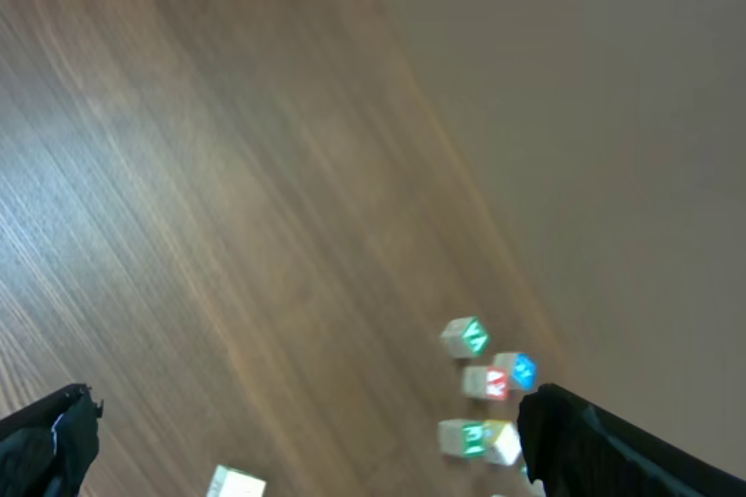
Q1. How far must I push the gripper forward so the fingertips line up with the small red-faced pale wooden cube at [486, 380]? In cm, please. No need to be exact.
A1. Roughly 28 centimeters.

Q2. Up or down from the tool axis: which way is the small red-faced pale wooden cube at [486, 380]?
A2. Down.

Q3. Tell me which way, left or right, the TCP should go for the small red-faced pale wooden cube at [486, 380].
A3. Right.

